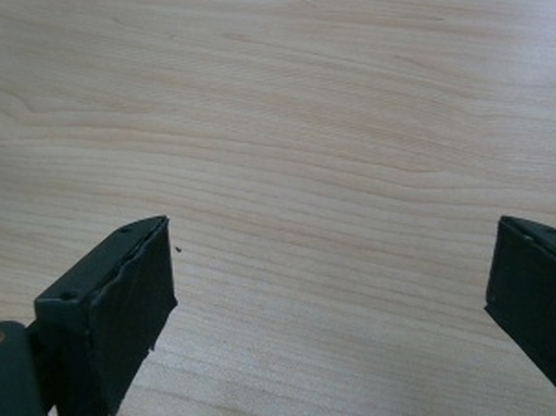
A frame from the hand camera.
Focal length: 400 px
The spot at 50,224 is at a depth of 0.17 m.
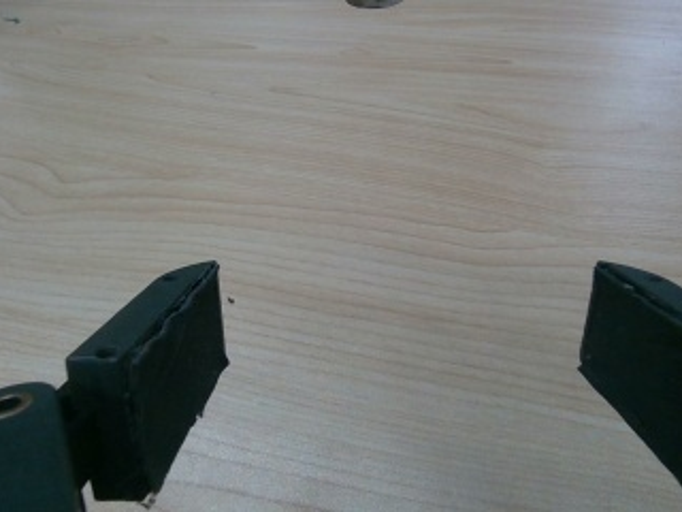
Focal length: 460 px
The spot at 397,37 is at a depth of 0.32 m.
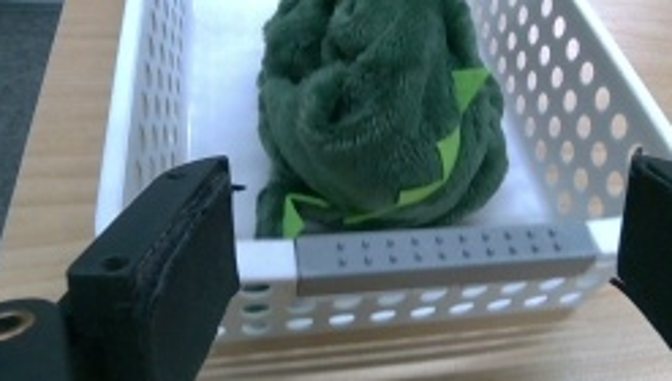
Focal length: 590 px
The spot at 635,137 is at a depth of 0.20 m.
